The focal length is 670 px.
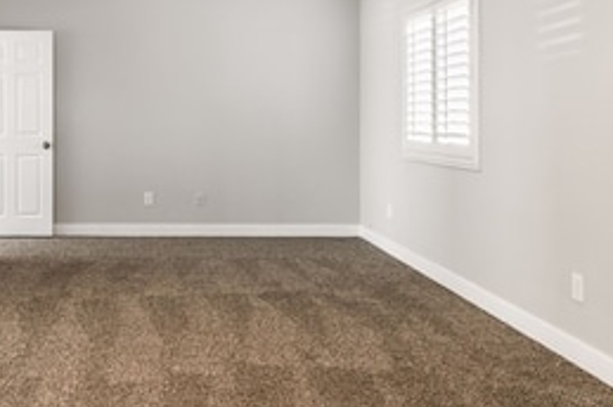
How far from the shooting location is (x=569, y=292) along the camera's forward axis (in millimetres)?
3728

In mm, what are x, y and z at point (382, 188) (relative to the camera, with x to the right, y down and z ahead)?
(634, -157, 6558)

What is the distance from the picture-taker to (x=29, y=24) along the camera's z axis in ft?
20.2

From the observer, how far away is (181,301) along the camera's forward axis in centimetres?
426

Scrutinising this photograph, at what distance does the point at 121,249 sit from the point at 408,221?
8.05 ft

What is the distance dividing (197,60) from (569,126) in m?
3.91

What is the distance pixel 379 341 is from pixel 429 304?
3.10 feet

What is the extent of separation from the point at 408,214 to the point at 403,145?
0.58 metres

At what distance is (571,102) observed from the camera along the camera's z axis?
12.1 ft

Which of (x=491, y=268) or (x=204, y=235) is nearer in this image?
(x=491, y=268)

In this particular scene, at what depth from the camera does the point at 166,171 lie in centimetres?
667

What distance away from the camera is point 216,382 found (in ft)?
9.72

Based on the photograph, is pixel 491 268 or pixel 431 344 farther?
pixel 491 268

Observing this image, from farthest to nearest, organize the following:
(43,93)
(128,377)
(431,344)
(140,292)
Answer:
(43,93)
(140,292)
(431,344)
(128,377)

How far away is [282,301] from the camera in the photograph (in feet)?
14.6

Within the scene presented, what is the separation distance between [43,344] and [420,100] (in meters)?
3.58

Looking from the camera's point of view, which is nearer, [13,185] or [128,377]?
[128,377]

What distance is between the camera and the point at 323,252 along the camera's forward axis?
6.25 meters

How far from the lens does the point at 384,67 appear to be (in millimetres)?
6408

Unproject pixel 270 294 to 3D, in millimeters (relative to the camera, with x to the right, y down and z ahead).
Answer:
(-268, 601, 4598)

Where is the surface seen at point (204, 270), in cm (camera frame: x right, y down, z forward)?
(-81, 52, 521)

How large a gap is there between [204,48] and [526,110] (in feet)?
11.6

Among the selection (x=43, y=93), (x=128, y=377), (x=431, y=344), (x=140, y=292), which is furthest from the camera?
(x=43, y=93)
